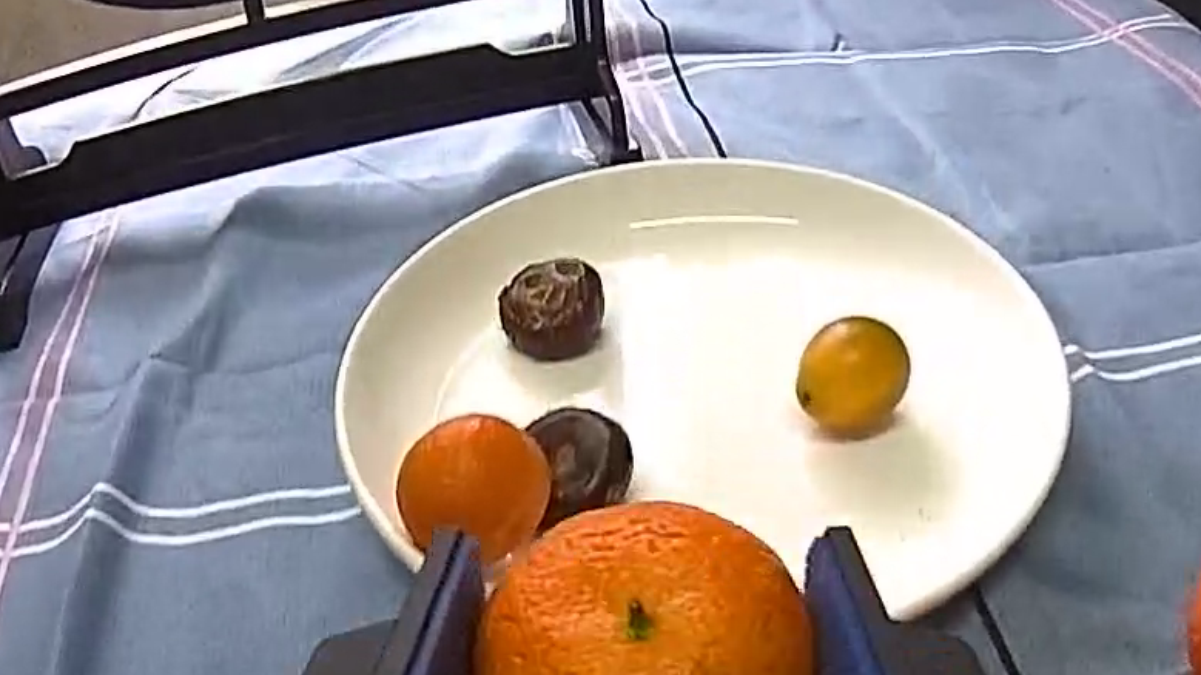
Query: Using depth, how far is the small yellow fruit at pixel <854, 367> from the white plate at pixel <726, 262>?
Result: 4.4 inches
Query: Planning a pinch grasp on the small yellow fruit at pixel <854, 367>: how wide is it?
Result: 1.5 inches
Query: How far back from the lens is the white plate at pixel <726, 262>?
Result: 16.0 inches
